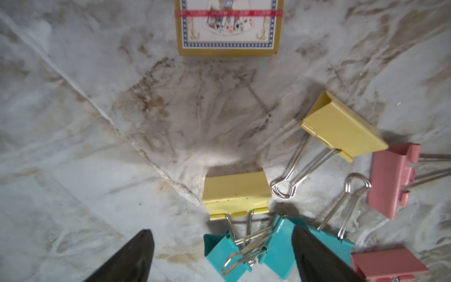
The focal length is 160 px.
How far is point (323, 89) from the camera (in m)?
0.11
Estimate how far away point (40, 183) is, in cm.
14.4
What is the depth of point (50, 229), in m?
0.16
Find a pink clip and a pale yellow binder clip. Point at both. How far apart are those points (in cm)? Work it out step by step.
Pink clip: pixel (392, 169), depth ≈ 11.6 cm
Pale yellow binder clip: pixel (351, 138), depth ≈ 10.9 cm
Offset in the image plane ≈ 4.2 cm
Depth offset = 11.6 - 10.9 = 0.7 cm
Distance = √(offset in the image plane² + depth offset²) = √(4.2² + 0.7²) = 4.3 cm
